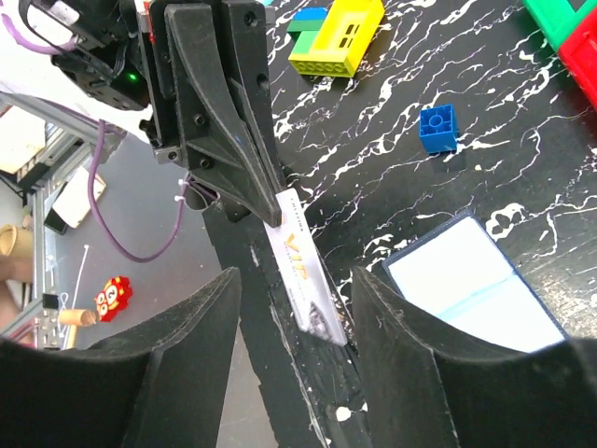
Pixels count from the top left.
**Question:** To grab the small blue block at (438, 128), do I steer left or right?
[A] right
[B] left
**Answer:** A

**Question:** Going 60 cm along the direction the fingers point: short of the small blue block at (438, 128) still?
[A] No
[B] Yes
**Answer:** A

